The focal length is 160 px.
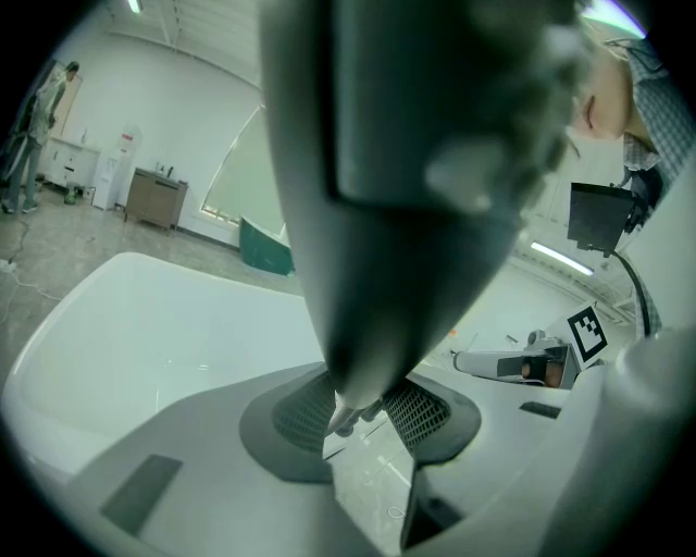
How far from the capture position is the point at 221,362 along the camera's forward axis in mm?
641

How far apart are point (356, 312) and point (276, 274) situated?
113.21 inches

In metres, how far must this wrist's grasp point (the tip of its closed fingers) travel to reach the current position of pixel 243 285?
0.75

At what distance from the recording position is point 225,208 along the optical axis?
231.0 cm

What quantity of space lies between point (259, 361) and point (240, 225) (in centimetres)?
218.0

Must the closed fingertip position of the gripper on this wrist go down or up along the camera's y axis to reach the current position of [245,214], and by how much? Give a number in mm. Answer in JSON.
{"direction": "up", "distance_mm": 1194}

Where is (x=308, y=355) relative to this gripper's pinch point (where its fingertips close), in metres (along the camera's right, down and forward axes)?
(-0.291, 0.465, 0.913)

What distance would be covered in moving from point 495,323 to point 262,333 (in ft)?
13.78

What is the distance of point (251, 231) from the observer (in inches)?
85.78

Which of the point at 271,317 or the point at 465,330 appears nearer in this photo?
the point at 271,317

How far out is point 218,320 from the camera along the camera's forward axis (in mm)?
603

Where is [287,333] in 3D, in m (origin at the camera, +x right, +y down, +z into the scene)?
(-0.362, 0.320, 0.884)

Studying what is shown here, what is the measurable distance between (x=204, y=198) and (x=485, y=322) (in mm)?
5891

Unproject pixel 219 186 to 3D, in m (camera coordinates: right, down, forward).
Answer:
(-2.180, -1.518, 2.085)

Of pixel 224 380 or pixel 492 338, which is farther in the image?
pixel 492 338

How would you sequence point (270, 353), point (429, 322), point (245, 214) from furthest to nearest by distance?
1. point (245, 214)
2. point (270, 353)
3. point (429, 322)

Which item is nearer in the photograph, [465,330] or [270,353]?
[270,353]

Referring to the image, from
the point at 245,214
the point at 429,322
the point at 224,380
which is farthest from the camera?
the point at 245,214

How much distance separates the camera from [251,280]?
1.99 meters

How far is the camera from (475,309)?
3.15m

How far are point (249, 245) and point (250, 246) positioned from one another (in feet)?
0.08

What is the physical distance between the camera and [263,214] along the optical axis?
109.01 inches

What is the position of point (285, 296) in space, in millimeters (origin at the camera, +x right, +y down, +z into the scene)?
(-340, 97, 821)

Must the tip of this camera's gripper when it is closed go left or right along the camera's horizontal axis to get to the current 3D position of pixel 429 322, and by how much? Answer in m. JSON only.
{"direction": "right", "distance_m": 0.028}

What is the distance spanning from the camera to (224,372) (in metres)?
0.65

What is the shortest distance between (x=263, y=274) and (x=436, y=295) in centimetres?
267.8

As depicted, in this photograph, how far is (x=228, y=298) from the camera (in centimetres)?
62.4
